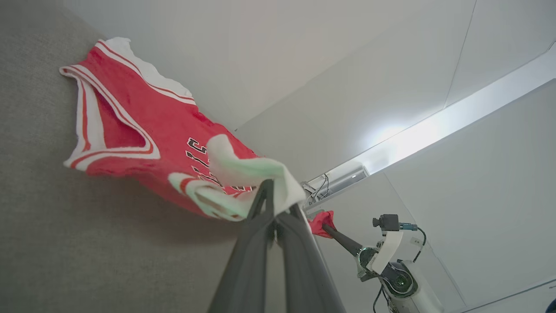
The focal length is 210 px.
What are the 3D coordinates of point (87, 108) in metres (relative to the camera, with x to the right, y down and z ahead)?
(-0.188, -0.043, 0.206)

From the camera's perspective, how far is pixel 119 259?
0.566 feet

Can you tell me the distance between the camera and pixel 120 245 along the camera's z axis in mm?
177

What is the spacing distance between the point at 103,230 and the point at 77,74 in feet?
0.54

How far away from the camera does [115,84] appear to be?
25.4 centimetres

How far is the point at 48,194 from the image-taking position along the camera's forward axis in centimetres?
14.8

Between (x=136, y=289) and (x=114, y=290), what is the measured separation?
1.9 cm

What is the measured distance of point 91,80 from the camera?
221mm

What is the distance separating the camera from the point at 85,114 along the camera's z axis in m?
0.20

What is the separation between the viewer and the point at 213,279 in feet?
0.81

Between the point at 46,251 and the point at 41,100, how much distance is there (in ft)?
0.41

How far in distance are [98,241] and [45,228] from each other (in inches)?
1.46

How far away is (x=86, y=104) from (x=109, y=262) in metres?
0.15

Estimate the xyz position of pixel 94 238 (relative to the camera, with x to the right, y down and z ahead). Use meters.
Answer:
(-0.145, 0.070, 0.163)

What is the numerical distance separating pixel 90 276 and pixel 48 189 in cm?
7.2

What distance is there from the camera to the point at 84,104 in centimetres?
20.4

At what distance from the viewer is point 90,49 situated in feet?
0.81

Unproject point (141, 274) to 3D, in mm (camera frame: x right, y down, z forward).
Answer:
(-119, 109, 182)
